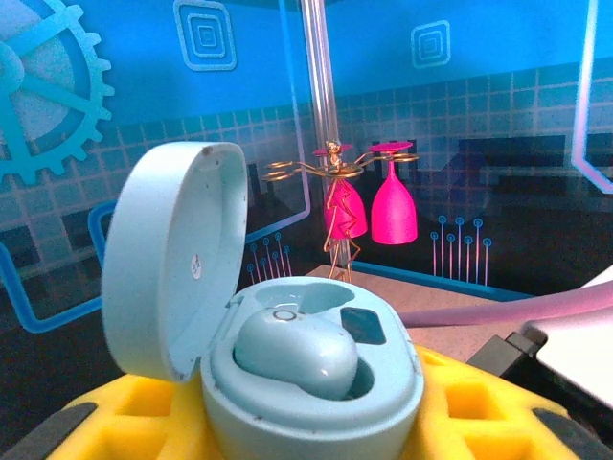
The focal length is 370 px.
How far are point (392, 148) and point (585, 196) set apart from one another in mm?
328

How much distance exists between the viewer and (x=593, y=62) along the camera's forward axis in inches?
21.89

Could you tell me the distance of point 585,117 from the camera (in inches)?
22.88

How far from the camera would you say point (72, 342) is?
0.548 m

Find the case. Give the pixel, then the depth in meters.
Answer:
[311, 426], 0.050 meters

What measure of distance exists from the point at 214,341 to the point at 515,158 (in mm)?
730

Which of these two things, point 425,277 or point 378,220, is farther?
point 425,277

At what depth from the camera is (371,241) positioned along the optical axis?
941mm

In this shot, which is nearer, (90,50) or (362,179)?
(90,50)

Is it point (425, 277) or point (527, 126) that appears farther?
point (425, 277)

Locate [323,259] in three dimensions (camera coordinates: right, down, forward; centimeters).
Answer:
(4.4, 7.8, 97.6)

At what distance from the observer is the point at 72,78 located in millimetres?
515

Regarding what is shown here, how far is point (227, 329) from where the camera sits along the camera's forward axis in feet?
0.226

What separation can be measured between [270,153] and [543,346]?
0.726 meters

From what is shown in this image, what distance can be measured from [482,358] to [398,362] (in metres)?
0.081

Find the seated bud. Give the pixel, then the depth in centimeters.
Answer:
[297, 354], 5.5 centimeters

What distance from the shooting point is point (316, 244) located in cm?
95.1

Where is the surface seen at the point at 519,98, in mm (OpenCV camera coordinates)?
(365, -224, 632)

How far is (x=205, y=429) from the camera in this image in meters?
0.057
